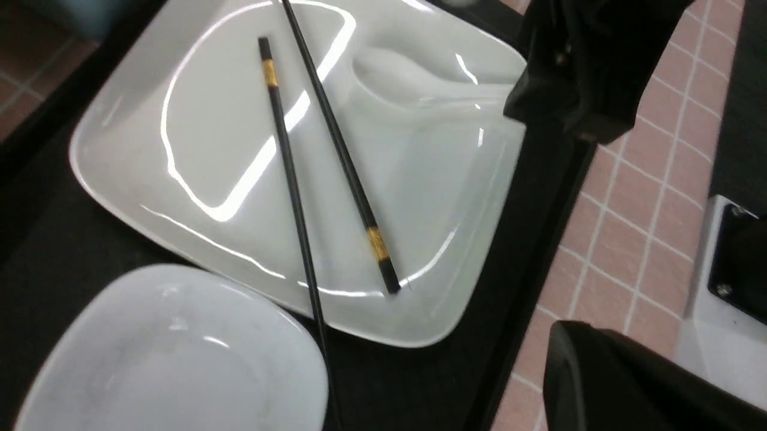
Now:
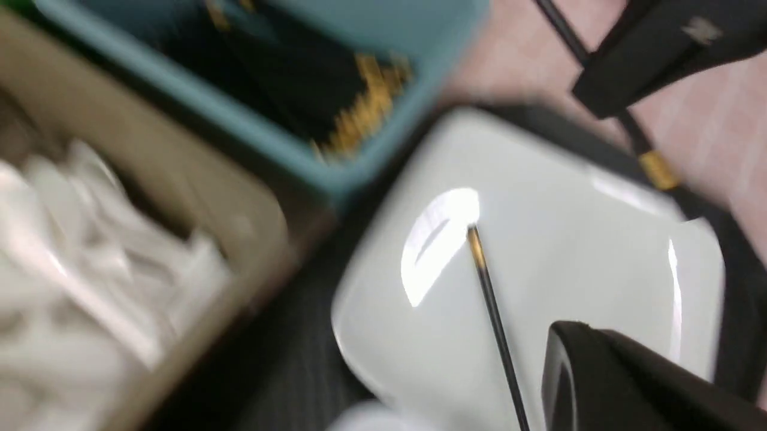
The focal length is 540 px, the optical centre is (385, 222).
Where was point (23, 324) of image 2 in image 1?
out of view
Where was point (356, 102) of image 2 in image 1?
out of view
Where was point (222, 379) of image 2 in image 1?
out of view
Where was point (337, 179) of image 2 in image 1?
out of view
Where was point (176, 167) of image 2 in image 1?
out of view
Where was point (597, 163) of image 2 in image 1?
out of view
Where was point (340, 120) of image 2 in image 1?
out of view
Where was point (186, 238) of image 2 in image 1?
out of view
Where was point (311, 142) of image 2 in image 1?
out of view
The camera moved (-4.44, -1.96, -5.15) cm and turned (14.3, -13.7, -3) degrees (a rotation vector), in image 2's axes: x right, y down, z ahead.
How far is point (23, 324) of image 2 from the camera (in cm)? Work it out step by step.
In image 1: out of view, so can't triangulate
Estimated depth ≈ 32.3 cm
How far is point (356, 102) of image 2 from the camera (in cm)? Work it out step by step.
In image 1: out of view, so can't triangulate
Estimated depth ≈ 47.7 cm
